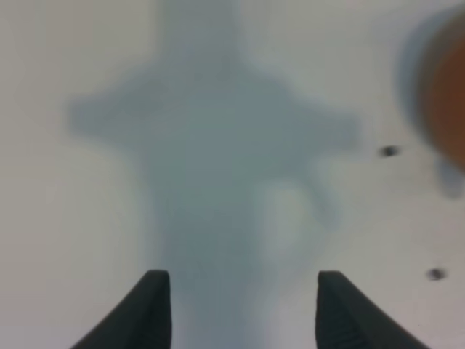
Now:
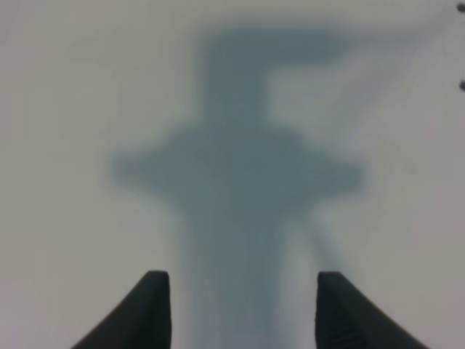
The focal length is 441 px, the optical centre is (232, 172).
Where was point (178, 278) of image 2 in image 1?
out of view
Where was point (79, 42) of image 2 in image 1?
out of view
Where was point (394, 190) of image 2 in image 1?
out of view
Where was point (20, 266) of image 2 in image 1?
out of view
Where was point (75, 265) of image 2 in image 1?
out of view
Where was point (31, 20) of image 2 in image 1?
out of view
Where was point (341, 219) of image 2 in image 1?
out of view
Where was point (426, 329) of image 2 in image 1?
out of view
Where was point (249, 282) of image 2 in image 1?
out of view
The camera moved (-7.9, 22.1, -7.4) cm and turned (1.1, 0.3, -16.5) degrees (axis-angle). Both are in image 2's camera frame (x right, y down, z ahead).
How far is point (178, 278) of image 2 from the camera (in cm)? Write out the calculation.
In image 1: out of view, so can't triangulate
Depth ≈ 32.7 cm
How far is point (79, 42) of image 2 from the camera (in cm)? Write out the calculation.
In image 1: out of view, so can't triangulate
Depth ≈ 37.0 cm
